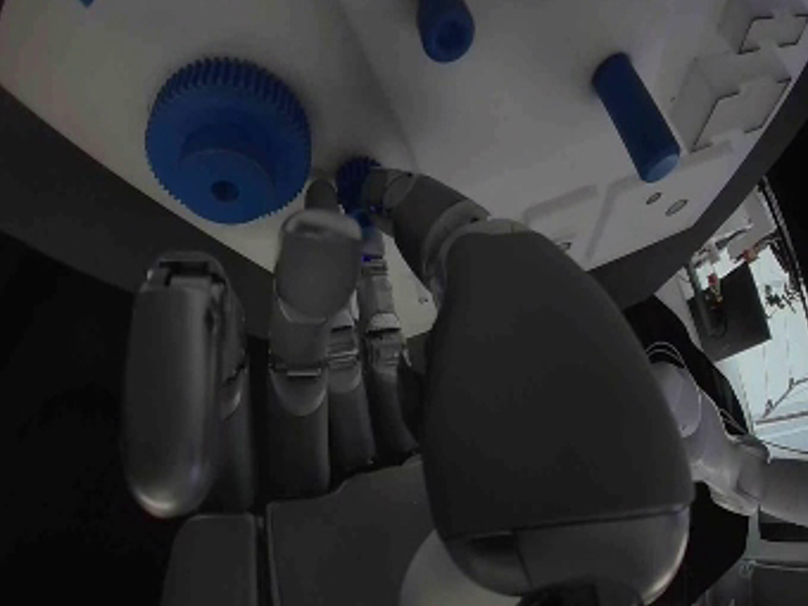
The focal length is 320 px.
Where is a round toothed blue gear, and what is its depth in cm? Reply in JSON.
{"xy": [226, 139], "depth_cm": 8.4}
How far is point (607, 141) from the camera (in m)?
0.156
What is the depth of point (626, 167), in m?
0.181
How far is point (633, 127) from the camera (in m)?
0.089
